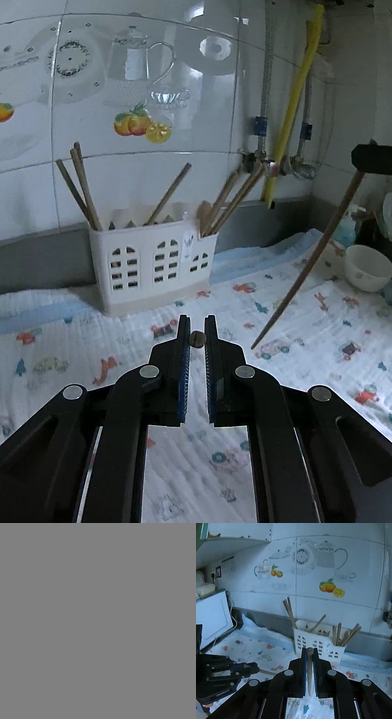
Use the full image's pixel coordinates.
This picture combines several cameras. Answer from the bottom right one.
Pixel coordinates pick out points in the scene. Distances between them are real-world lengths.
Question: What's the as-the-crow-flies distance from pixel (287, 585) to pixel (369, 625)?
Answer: 38 cm

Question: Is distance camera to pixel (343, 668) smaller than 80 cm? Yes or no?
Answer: yes

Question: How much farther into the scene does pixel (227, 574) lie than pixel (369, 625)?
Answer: 24 cm

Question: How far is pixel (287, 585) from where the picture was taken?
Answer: 47 cm

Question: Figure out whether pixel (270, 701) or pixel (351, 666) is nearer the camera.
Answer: pixel (270, 701)

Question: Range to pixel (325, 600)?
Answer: 42 cm

